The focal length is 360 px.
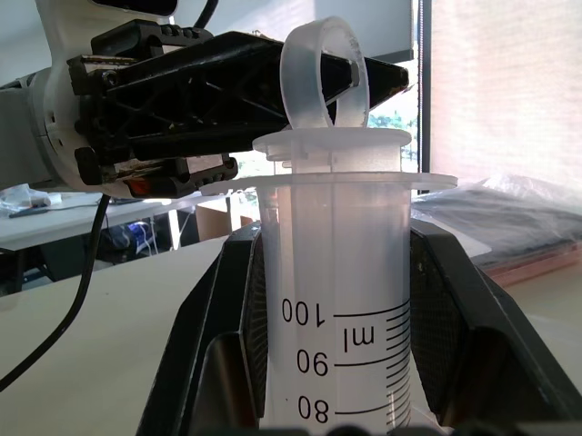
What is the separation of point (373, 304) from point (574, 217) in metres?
0.50

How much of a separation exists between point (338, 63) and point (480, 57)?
3.033 ft

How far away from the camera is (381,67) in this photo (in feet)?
0.34

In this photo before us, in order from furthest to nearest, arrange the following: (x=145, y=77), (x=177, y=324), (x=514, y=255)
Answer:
(x=514, y=255), (x=145, y=77), (x=177, y=324)

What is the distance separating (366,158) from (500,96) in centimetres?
90.8

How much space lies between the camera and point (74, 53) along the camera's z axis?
132 mm

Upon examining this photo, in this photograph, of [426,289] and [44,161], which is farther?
[44,161]

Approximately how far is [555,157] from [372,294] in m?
0.89

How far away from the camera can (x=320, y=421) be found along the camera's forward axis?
81 mm

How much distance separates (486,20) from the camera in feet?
2.59

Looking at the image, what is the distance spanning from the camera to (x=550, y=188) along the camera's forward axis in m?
0.48

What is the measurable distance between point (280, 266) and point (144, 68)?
0.07 m

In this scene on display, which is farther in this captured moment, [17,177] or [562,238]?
[562,238]

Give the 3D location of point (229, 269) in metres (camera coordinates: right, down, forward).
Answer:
(-0.012, 0.011, 0.074)

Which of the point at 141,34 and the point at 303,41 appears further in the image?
the point at 141,34

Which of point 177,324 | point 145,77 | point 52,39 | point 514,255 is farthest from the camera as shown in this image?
point 514,255

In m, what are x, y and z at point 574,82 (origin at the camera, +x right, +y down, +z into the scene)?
(0.562, -0.266, 0.689)

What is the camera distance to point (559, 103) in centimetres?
71.8

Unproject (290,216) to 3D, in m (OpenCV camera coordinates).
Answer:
(0.001, 0.000, 0.078)

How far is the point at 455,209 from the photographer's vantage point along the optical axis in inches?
18.97

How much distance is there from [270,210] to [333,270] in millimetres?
20

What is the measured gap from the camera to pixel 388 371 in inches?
3.13

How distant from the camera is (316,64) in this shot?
79 mm
